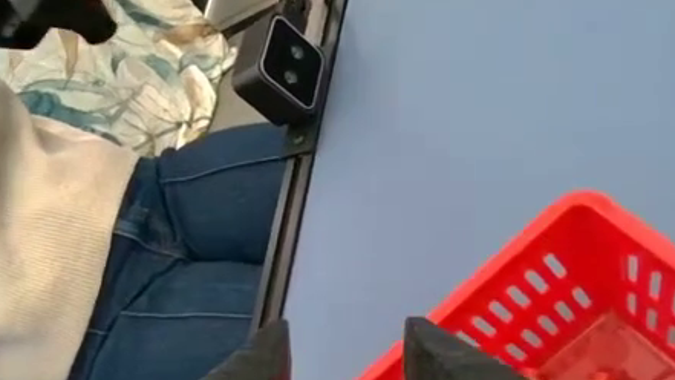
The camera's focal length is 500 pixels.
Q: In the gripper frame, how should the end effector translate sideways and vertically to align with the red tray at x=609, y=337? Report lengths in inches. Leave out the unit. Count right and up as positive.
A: [+3.7, -1.1]
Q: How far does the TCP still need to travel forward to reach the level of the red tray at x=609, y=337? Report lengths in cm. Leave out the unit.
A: 5.1
